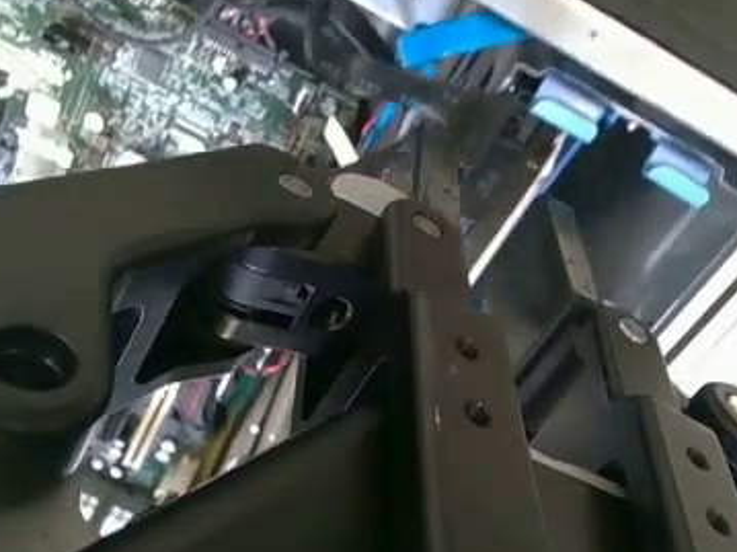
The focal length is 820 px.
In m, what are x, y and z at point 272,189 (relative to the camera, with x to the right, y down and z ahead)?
(-0.013, -0.012, 0.109)

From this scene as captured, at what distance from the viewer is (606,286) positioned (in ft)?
0.84

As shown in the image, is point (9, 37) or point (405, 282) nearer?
point (405, 282)

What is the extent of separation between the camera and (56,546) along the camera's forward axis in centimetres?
7.0

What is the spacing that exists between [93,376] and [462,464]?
0.03 metres

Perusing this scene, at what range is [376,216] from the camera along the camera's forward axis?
122mm

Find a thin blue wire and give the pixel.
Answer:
(460, 35)

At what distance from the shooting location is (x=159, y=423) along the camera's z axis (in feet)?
1.47

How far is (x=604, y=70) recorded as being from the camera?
0.17 meters

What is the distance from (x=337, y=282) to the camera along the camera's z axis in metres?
0.11

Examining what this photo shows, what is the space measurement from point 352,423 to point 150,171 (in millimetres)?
40

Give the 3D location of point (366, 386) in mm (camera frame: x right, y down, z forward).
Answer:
(0, 13, 100)

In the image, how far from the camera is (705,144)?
18.5cm

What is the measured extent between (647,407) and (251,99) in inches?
11.05

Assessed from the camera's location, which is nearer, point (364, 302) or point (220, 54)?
point (364, 302)

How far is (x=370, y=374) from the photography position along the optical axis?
10.1 cm

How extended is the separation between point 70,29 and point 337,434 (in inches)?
12.31
